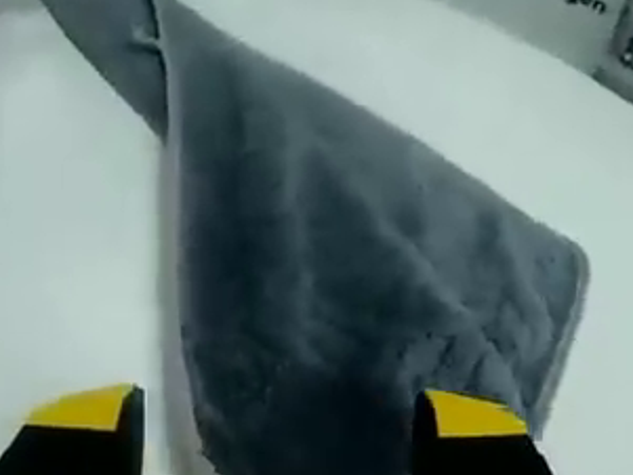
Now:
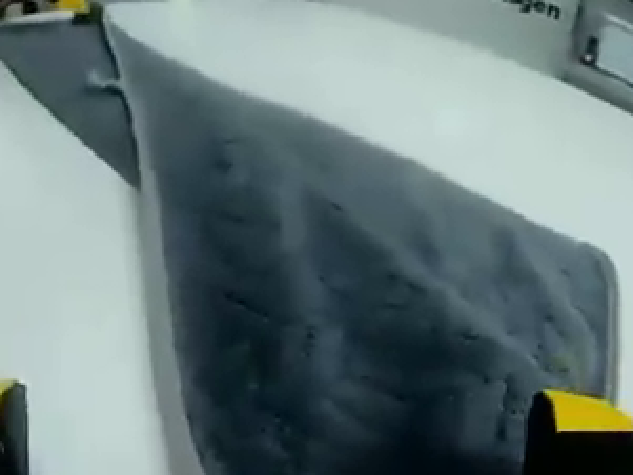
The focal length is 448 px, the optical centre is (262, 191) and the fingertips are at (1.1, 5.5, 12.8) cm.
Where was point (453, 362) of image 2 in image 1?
[404, 317]
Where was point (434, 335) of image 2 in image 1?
[395, 293]
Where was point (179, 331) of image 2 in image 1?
[184, 266]
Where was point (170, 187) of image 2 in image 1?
[192, 142]
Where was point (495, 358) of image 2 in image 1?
[443, 320]
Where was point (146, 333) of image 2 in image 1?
[157, 264]
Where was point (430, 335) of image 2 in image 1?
[391, 292]
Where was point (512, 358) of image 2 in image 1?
[458, 323]
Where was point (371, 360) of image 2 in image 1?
[336, 306]
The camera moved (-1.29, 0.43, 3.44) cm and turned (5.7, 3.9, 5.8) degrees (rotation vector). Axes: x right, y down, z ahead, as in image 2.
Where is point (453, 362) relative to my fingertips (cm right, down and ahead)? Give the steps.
In image 1: (404, 317)
Lens distortion: too large to triangulate
Depth ≈ 14.6 cm
Right of the camera ≈ 7.0 cm
Down from the camera ≈ 6.3 cm
Offset = (right, down, depth) − fingertips = (7.0, 6.3, 14.6) − (1.1, 5.5, 12.8) = (5.9, 0.8, 1.8) cm
Between the fingers? no
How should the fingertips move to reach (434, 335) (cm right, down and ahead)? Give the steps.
In image 1: (395, 293)
Lens distortion: too large to triangulate
Depth ≈ 15.9 cm
Right of the camera ≈ 6.7 cm
Down from the camera ≈ 5.6 cm
Offset = (right, down, depth) − fingertips = (6.7, 5.6, 15.9) − (1.1, 5.5, 12.8) = (5.6, 0.1, 3.1) cm
Between the fingers? no
